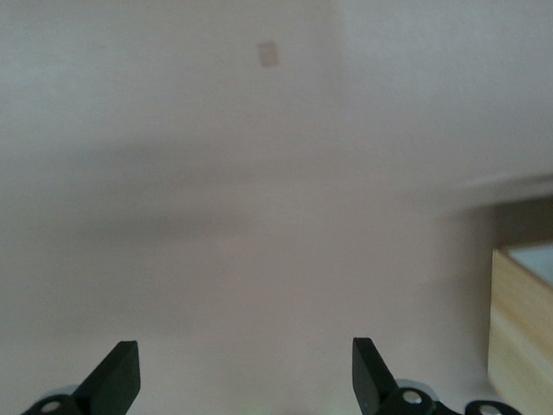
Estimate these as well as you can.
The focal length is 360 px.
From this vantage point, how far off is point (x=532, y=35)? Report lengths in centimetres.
46.6 centimetres
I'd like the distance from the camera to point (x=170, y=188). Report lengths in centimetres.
52.6 centimetres
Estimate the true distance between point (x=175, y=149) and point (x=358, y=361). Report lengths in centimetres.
43.3 centimetres
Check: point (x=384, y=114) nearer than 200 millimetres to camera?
no
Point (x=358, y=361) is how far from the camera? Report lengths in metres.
0.137 metres
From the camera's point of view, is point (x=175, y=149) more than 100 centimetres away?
no
